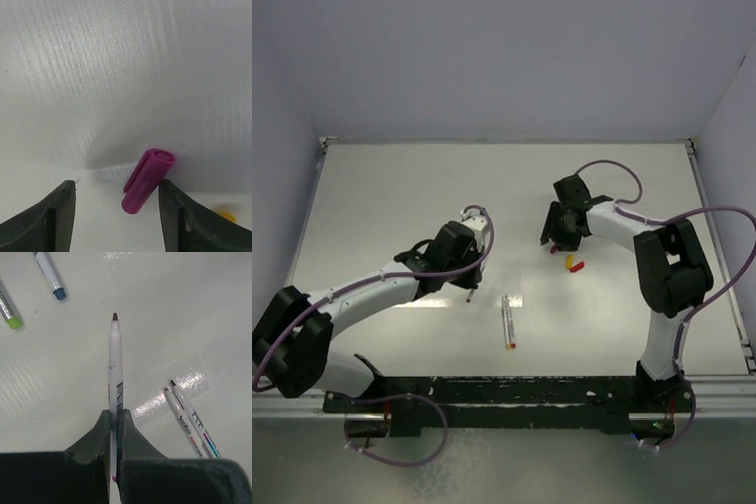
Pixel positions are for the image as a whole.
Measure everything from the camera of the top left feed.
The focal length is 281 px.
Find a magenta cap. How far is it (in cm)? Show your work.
Location: (146, 181)
Edge pixels: (133, 171), (155, 187)
Apparent size = √((155 - 133)² + (187 - 171)²) = 27 px
True size ≈ 1.4 cm
Distance from the camera = focal length × true size / apparent size = 281 × 1.4 / 27 = 14.6 cm
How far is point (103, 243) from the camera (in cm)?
18.6
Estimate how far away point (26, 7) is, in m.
0.123
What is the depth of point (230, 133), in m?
0.126
